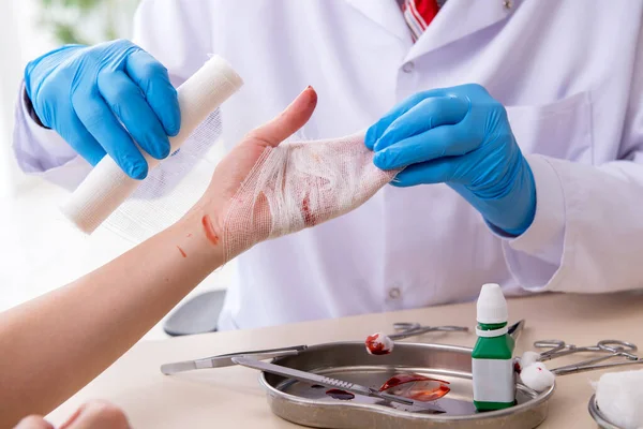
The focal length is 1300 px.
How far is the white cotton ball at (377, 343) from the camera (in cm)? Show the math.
Edge pixels: (364, 343), (394, 343)
Physical size ≈ 2.1 cm
Size in the image = 394 - 364 = 30 px
Distance from the camera = focal length × physical size / size in the image = 1300 × 2.1 / 30 = 91.0 cm
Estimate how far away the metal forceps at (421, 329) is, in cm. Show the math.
Edge pixels: (388, 336), (468, 327)
Physical size ≈ 6.5 cm
Size in the image = √((468 - 388)² + (336 - 327)²) = 81 px
Distance from the camera = focal length × physical size / size in the image = 1300 × 6.5 / 81 = 104.3 cm
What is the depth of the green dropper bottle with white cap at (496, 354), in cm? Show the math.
Edge pixels: (488, 283), (495, 409)
Physical size ≈ 8.4 cm
Size in the image = √((495 - 488)² + (409 - 283)²) = 126 px
Distance from the camera = focal length × physical size / size in the image = 1300 × 8.4 / 126 = 86.7 cm
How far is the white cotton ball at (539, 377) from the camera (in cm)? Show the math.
Edge pixels: (525, 367), (546, 389)
Physical size ≈ 2.1 cm
Size in the image = √((546 - 525)² + (389 - 367)²) = 30 px
Distance from the camera = focal length × physical size / size in the image = 1300 × 2.1 / 30 = 91.0 cm
